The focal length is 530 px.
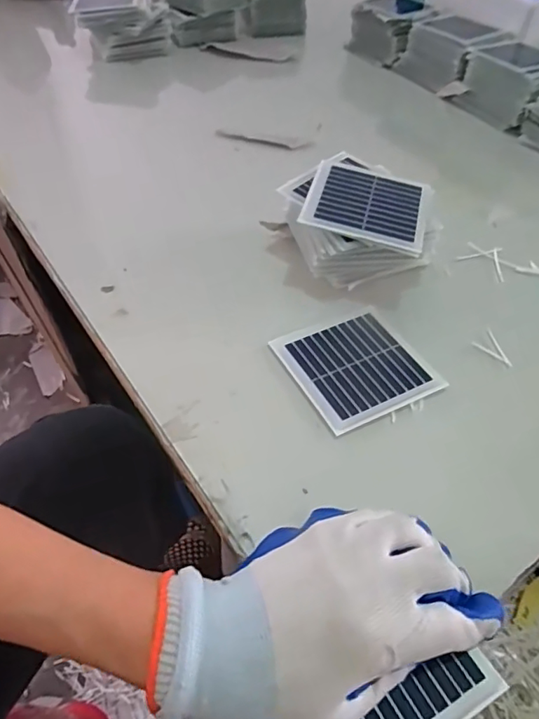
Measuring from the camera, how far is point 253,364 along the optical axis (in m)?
0.393

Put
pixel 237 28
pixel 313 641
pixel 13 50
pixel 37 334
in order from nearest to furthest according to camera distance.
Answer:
pixel 313 641
pixel 237 28
pixel 13 50
pixel 37 334

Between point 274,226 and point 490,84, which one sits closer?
point 274,226

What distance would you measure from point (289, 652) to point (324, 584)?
3.1cm

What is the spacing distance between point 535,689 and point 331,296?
2.000 ft

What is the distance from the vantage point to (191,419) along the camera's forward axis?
1.163 feet

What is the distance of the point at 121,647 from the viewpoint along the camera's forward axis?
0.226 metres

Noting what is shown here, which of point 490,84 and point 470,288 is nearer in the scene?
point 470,288

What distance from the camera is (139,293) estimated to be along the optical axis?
1.439ft

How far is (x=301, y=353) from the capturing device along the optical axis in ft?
1.302

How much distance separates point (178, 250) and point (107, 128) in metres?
0.454

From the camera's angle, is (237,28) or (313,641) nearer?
(313,641)

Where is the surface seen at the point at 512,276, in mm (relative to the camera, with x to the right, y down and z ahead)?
(217, -74, 477)

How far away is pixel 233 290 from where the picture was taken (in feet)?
1.462

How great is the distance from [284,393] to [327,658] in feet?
0.613

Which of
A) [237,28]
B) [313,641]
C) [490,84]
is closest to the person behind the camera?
[313,641]

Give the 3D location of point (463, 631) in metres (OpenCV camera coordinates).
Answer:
(0.090, 0.126, 0.245)

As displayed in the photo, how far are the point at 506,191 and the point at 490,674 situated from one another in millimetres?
590

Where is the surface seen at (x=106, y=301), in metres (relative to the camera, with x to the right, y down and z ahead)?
(-0.132, -0.047, 0.428)

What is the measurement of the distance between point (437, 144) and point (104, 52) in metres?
0.479

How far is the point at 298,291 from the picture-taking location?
17.58 inches

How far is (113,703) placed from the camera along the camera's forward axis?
0.877 m

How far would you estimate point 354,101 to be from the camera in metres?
0.845
